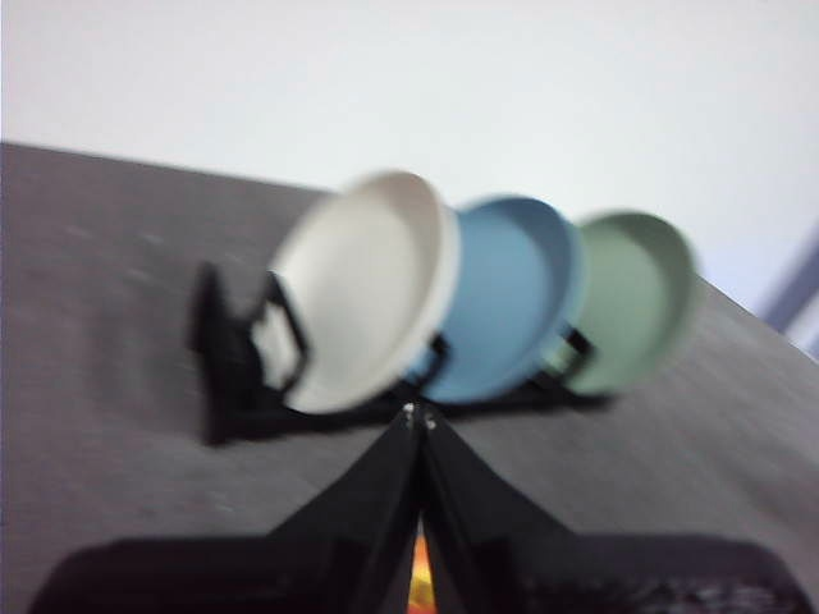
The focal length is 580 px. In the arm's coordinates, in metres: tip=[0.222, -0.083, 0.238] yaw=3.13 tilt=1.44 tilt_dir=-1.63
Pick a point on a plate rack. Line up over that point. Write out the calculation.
Plate rack: pixel (229, 370)
Where the gripper would land: below the picture
Gap right in the picture ≈ -0.075 m
Gap up in the picture ≈ 0.202 m
Picture right, in the arm's axes = (cos(yaw), sin(yaw)) = (cos(3.13), sin(3.13)) = (-1.000, 0.012)
Picture up, in the arm's axes = (-sin(yaw), cos(yaw)) = (-0.012, -1.000)
Move = gap right × picture right + gap up × picture up = -0.075 × (-1.000, 0.012) + 0.202 × (-0.012, -1.000) = (0.073, -0.203) m
Target = tip + move = (0.222, -0.083) + (0.073, -0.203) = (0.295, -0.286) m
Length of the move = √(0.073² + (-0.203)²) = 0.216 m
Already lined up (within 0.02 m)? 0.216 ≥ 0.02, so no
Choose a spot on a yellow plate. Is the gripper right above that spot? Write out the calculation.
Yellow plate: pixel (365, 288)
Where the gripper would land: below the picture
Gap right in the picture ≈ -0.003 m
Gap up in the picture ≈ 0.315 m
Picture right, in the arm's axes = (cos(yaw), sin(yaw)) = (cos(3.13), sin(3.13)) = (-1.000, 0.012)
Picture up, in the arm's axes = (-sin(yaw), cos(yaw)) = (-0.012, -1.000)
Move = gap right × picture right + gap up × picture up = -0.003 × (-1.000, 0.012) + 0.315 × (-0.012, -1.000) = (-0.001, -0.315) m
Target = tip + move = (0.222, -0.083) + (-0.001, -0.315) = (0.221, -0.398) m
Length of the move = √((-0.001)² + (-0.315)²) = 0.315 m
Lined up (within 0.02 m)? 0.315 ≥ 0.02, so no
